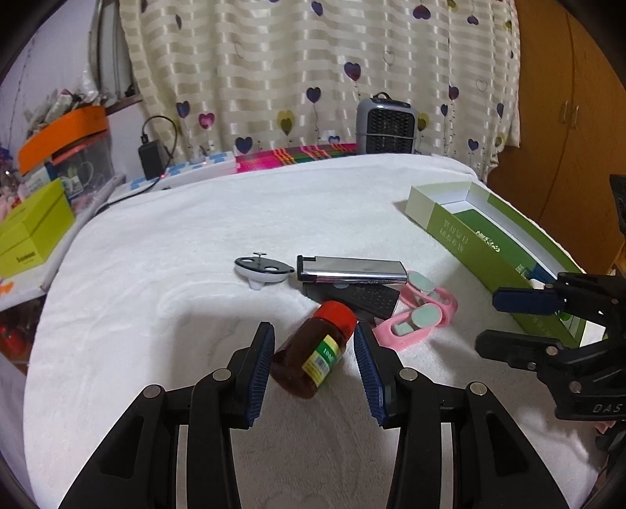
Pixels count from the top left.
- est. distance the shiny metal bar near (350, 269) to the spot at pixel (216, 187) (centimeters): 24.4
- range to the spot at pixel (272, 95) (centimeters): 51.1
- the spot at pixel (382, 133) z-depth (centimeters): 38.0
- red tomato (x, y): not in this picture
